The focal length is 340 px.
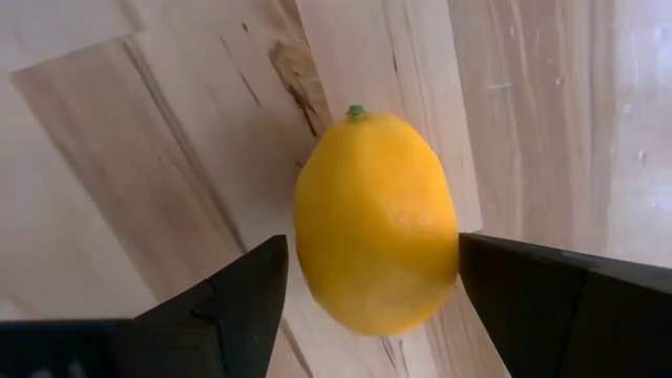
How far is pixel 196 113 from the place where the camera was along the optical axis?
0.111 m

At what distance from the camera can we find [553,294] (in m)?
0.065

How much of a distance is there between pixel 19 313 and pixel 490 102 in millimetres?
196

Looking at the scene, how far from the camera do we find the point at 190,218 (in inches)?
4.88

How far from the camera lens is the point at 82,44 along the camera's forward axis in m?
0.100

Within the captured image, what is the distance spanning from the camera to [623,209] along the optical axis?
14.1 centimetres

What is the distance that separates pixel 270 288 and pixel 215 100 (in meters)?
0.063

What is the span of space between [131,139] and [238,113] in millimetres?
36

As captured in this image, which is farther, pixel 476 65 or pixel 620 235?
pixel 620 235

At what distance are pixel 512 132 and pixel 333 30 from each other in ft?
0.240

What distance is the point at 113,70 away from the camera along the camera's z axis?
0.104 m

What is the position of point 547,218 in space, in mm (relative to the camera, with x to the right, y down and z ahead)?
(84, 12, 139)

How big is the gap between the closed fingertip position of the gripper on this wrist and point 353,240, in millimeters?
24

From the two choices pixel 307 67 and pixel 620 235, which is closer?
pixel 307 67

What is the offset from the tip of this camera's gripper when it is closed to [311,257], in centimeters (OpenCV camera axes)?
(-1.9, 0.0, -1.5)

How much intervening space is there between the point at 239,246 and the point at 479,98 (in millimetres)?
103

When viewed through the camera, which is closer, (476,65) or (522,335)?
(522,335)

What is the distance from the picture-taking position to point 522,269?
7.5 centimetres

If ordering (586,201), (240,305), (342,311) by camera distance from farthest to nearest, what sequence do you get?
(586,201)
(342,311)
(240,305)

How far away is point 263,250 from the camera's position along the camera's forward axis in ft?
0.298

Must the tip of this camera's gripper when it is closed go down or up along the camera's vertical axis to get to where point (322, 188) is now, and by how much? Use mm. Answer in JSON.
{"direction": "up", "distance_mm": 19}

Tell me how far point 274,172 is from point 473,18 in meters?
0.083

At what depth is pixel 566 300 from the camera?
0.205ft

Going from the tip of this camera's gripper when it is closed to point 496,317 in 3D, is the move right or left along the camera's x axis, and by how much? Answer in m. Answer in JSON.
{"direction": "right", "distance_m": 0.028}

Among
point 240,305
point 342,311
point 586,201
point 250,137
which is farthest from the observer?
point 586,201

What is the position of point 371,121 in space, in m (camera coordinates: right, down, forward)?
(0.008, -0.019, 0.094)

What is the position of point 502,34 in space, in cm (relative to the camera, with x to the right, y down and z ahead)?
(5.2, -5.1, 11.0)
